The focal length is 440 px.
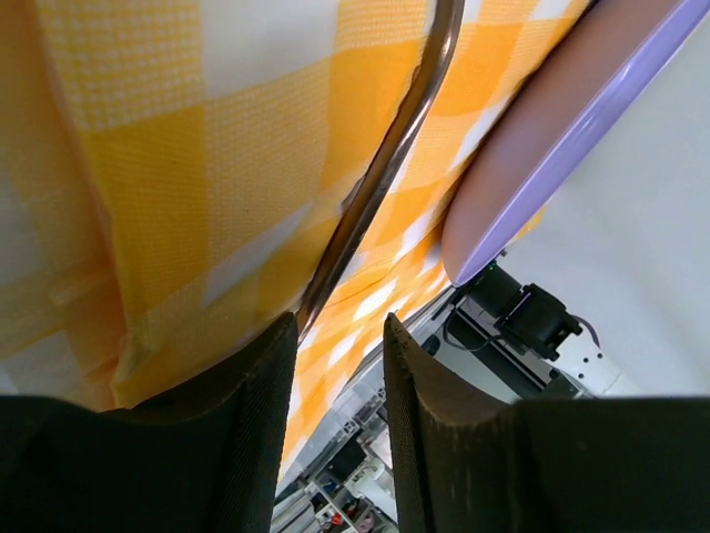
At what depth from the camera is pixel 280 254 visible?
10.2cm

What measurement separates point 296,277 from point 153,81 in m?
0.083

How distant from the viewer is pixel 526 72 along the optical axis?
143mm

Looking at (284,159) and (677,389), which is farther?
(677,389)

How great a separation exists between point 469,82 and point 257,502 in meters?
0.112

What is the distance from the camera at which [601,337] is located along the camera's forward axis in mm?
875

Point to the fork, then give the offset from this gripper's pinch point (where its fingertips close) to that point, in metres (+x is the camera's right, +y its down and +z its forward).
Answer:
(383, 167), offset (0.013, -0.042, -0.043)

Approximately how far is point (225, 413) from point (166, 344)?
1.01 inches

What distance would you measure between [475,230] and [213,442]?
14.5cm

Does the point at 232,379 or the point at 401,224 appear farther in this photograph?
the point at 401,224

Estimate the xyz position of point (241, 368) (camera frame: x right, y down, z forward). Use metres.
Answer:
(-0.025, 0.021, 0.094)

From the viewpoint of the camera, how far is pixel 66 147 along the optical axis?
4.4 cm

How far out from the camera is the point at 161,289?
0.071 m

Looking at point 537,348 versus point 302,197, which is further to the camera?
point 537,348

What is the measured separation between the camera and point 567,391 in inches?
32.92

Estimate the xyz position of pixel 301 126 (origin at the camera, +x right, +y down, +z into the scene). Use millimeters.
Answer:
(-9, -23, 70)

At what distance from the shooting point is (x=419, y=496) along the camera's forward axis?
63mm

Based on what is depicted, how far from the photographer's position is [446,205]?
198 mm
